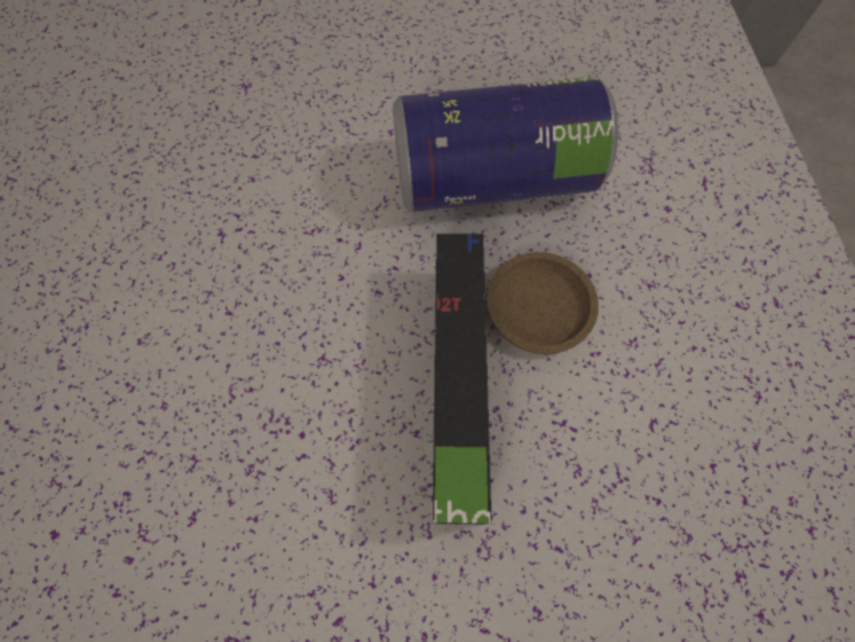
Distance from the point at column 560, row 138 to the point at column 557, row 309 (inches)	4
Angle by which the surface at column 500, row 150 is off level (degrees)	45
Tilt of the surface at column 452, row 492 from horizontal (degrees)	0
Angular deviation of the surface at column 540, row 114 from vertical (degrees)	75
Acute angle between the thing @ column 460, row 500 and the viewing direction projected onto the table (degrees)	2
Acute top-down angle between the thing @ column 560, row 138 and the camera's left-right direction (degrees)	7
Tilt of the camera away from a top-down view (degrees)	23
